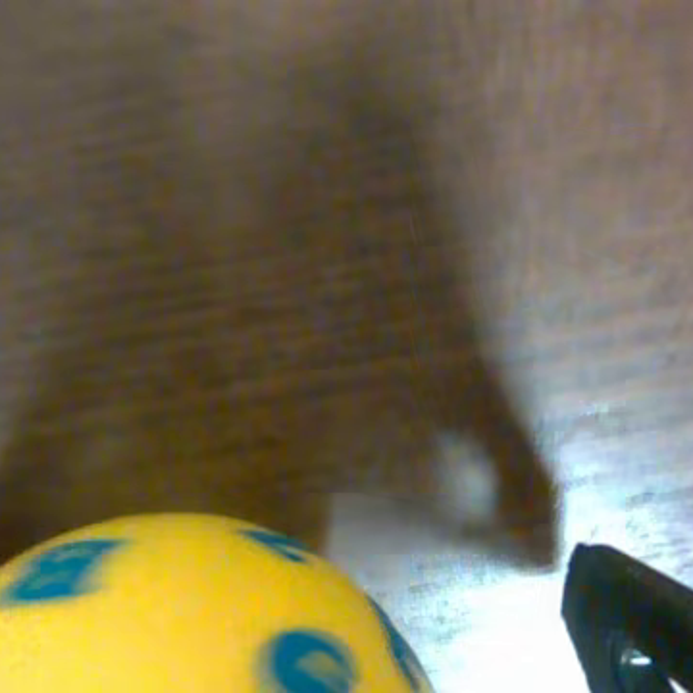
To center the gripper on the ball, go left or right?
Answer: left
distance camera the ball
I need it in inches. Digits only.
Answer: 2.3
